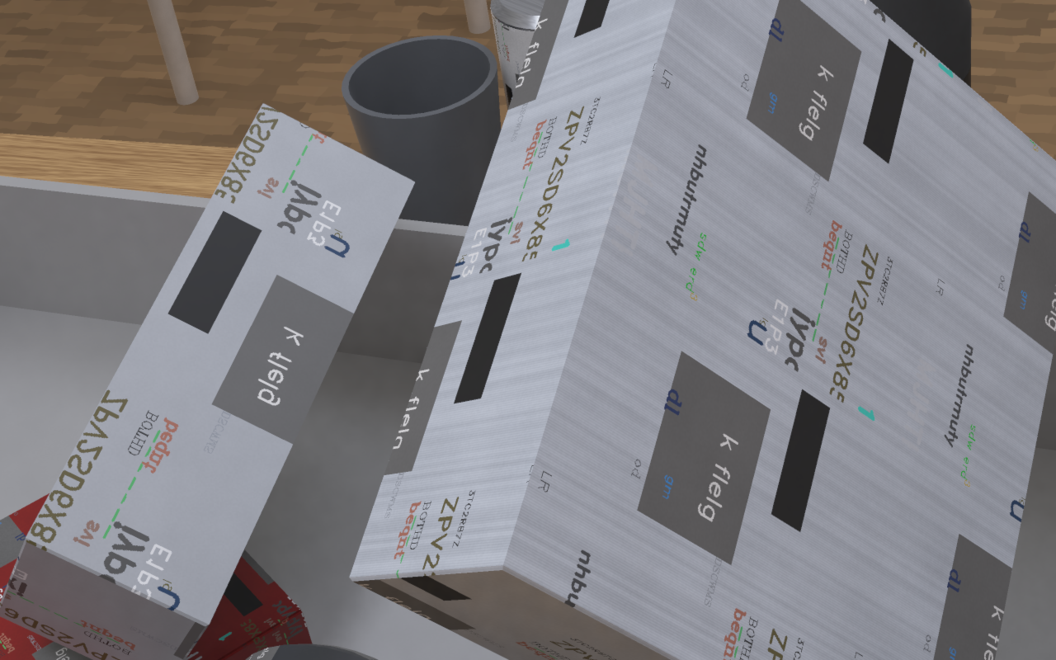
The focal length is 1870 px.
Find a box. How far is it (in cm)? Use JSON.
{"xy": [207, 400], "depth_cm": 62.3}
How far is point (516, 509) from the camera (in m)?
0.426
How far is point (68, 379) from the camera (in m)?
0.832
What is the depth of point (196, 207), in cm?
79.5
